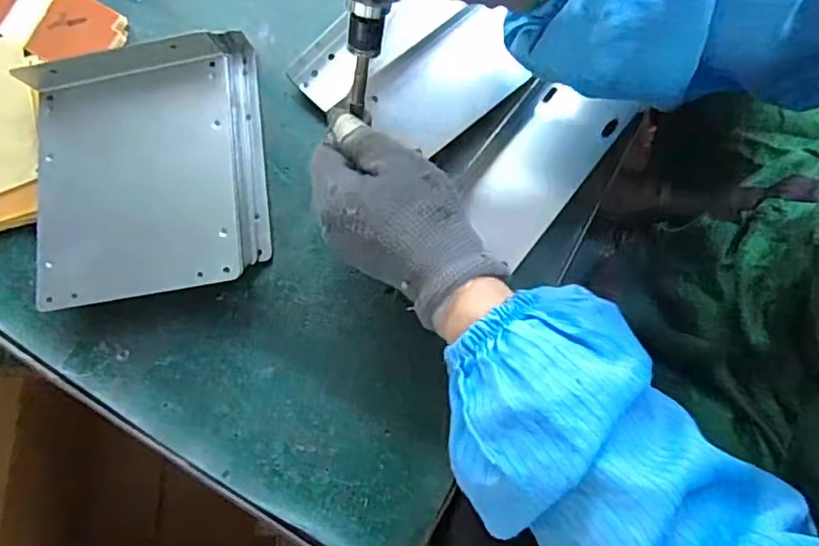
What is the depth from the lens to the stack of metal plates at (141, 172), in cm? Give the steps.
Opposite edges: (132, 45), (157, 294)
Actual size across the view ≈ 17.2 cm
Size in the image = √((157 - 132)² + (294 - 45)²) = 250 px
Focal length ≈ 580 px
Depth = focal length × actual size / size in the image = 580 × 17.2 / 250 = 39.9 cm
